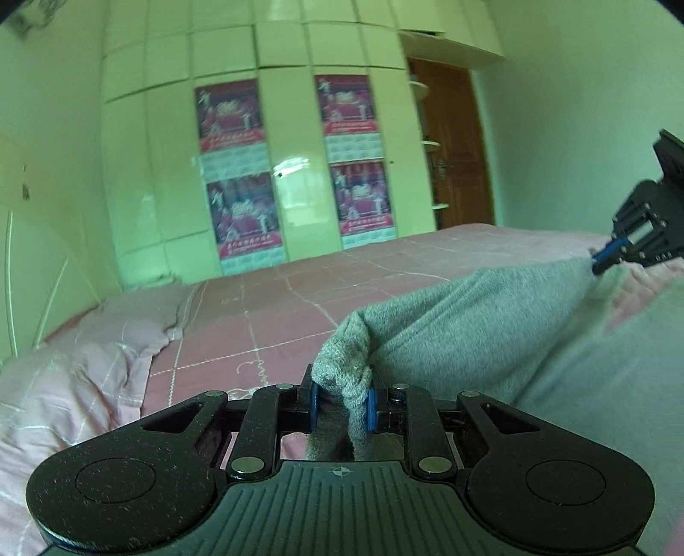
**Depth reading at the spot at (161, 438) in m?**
0.06

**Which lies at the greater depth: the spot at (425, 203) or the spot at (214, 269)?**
spot at (425, 203)

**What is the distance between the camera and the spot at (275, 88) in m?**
1.60

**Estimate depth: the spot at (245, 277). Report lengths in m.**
1.19

